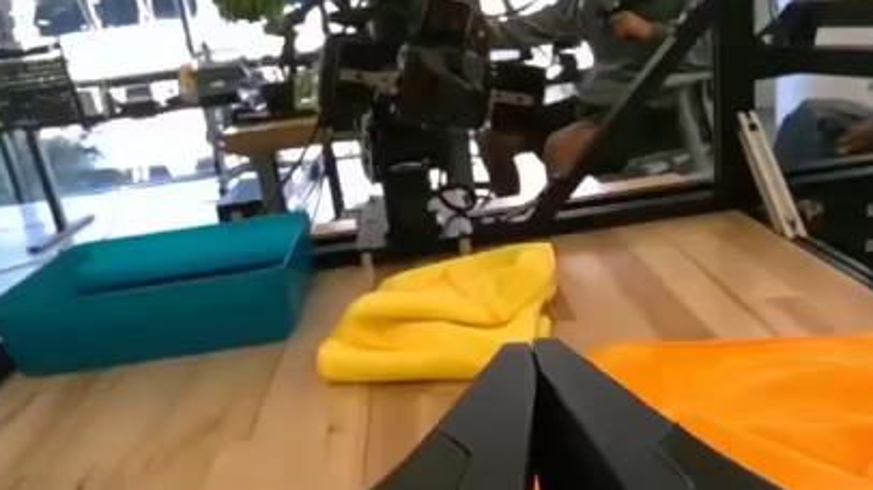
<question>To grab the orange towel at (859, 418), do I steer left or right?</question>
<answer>Going by the photo, right.</answer>
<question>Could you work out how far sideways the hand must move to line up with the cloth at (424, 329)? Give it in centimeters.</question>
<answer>Probably 4 cm to the left.</answer>
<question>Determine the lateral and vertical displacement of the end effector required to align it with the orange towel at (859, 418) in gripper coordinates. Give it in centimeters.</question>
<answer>Move 20 cm to the right and 15 cm down.</answer>
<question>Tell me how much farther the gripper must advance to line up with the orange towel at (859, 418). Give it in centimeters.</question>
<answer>Looks like 22 cm.</answer>
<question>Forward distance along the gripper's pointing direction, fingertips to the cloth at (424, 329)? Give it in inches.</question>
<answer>15 in ahead.</answer>
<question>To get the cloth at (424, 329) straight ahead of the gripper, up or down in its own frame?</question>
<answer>In the gripper's own frame, the vertical direction toward the cloth at (424, 329) is down.</answer>
